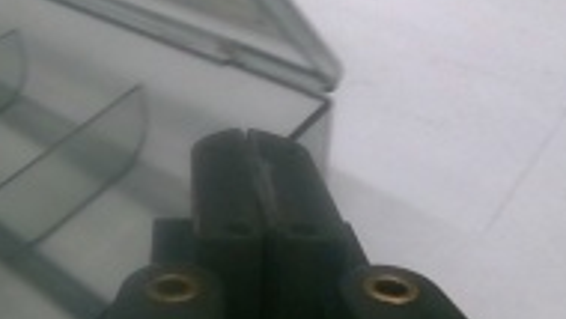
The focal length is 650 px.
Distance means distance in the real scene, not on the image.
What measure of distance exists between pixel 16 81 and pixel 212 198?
166mm

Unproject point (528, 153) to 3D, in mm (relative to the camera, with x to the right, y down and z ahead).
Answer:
(69, -2, 197)

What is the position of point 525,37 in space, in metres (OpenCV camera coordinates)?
(0.085, -0.043, 0.244)

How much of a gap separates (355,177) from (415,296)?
11.8 cm

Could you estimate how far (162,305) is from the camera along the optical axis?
68 mm

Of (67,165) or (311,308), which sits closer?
(311,308)

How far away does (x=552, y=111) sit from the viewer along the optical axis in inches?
8.35

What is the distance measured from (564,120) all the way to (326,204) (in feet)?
0.472

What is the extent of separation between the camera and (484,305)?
0.518 ft

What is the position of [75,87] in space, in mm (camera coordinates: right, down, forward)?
(-74, -25, 222)

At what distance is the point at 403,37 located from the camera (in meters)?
0.245

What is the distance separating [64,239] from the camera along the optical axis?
171 millimetres

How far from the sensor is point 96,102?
8.49 inches

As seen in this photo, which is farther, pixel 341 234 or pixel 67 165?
pixel 67 165

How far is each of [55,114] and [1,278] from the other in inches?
2.70

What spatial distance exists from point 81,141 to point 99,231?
0.040 m

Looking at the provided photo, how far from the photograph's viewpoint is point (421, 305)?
71 millimetres

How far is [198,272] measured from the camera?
74mm

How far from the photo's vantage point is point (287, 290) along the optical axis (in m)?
0.079

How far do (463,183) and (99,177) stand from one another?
10.4 centimetres
